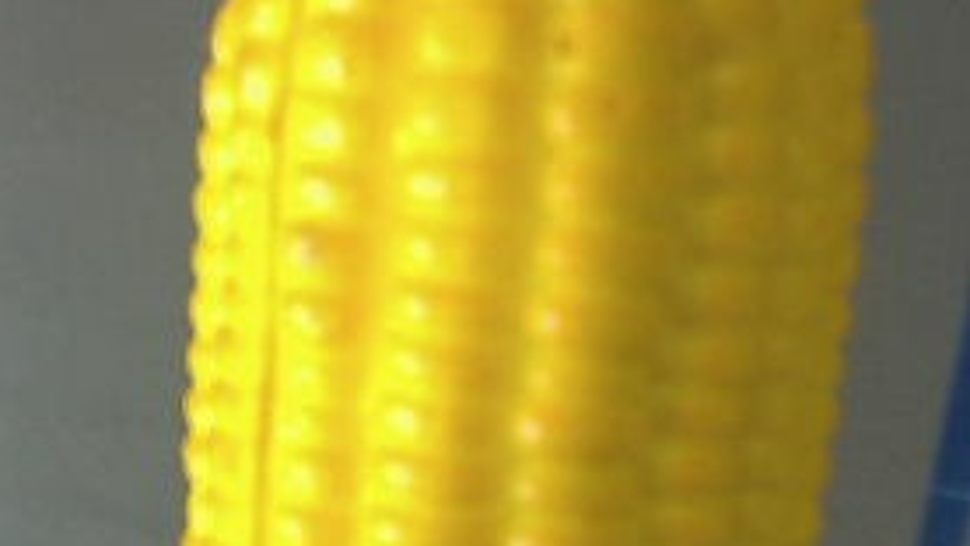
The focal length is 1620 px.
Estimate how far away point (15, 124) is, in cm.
31.4
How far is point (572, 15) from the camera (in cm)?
10.0
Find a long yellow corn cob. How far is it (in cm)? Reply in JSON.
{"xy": [537, 92], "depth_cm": 10.1}
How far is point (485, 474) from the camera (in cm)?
10.6
